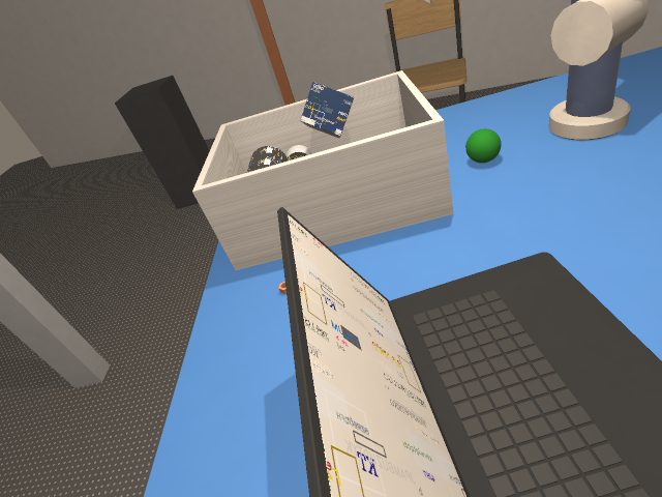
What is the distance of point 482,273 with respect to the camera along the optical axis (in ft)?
1.83

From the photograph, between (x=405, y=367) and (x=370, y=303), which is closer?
(x=405, y=367)

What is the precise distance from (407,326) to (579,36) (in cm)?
57.8

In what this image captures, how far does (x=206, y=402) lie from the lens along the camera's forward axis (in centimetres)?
52.8

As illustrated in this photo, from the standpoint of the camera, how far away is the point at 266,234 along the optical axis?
698 millimetres

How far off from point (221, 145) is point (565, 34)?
0.65 metres

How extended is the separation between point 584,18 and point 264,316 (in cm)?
70.4

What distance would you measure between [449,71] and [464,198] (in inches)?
75.40

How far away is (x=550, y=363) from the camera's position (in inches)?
16.99

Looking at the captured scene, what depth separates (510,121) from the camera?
903 mm

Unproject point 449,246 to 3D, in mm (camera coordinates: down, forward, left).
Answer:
(-2, 636, -186)

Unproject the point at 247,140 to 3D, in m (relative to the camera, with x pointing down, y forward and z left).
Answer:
(-0.238, 0.892, 0.183)

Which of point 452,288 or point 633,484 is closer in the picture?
point 633,484

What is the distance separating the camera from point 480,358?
457 millimetres

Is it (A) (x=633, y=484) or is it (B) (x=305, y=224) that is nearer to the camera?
(A) (x=633, y=484)

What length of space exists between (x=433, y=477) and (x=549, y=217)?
0.46 m

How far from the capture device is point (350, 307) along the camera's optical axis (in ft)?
1.38

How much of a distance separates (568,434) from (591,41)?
2.063 feet

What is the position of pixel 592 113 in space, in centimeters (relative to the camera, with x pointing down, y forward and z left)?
(-25.1, 75.4, -48.5)

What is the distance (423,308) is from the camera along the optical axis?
21.18 inches

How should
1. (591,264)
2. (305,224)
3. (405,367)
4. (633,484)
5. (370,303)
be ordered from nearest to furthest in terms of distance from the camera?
(633,484)
(405,367)
(370,303)
(591,264)
(305,224)

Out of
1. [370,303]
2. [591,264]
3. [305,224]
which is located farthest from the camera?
[305,224]

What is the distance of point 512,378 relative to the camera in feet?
1.41
